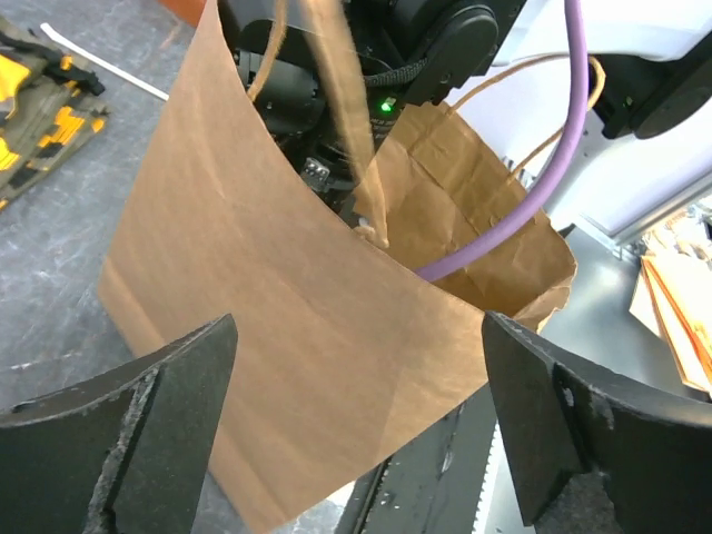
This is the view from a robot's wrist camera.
The point at column 65, row 255 appears at a camera distance of 436 millimeters.
The depth of the point at column 531, row 109 is 825 millimeters.
From the lens, the point at column 411, row 505 is about 452 millimeters away.
The image puts the point at column 644, row 219 at a depth of 863 millimeters.
The z-distance from the camera to the point at column 468, row 468 is 500 millimeters.
The camera sees the point at column 277, row 278 at a depth of 189 millimeters.
